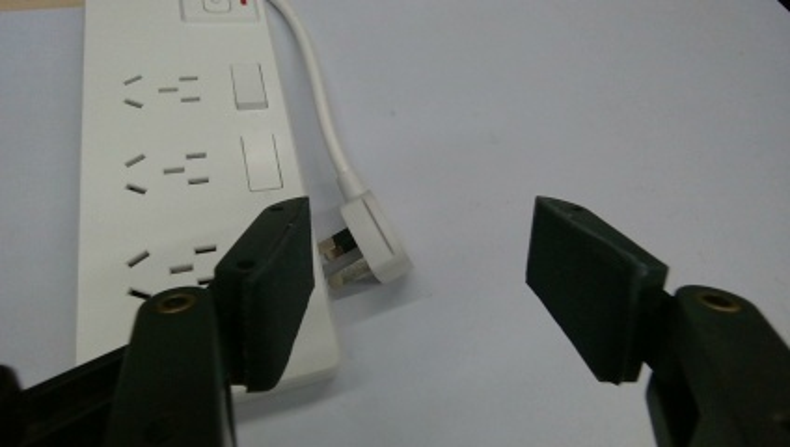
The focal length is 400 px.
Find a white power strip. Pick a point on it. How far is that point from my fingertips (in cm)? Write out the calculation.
Where the fingertips would meet: at (431, 246), depth ≈ 11.2 cm
White power strip: at (190, 164), depth ≈ 17.2 cm
Ahead = object depth − fingertip depth = 17.2 − 11.2 = 6.0 cm
Right of the fingertips ≈ -9.7 cm
Down from the fingertips ≈ -3.2 cm
Total distance = √(ahead² + right² + down²) = √(6.0² + (-9.7)² + (-3.2)²) = 11.8 cm
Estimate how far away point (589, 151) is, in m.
0.265
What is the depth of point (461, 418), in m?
0.174
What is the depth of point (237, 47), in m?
0.207
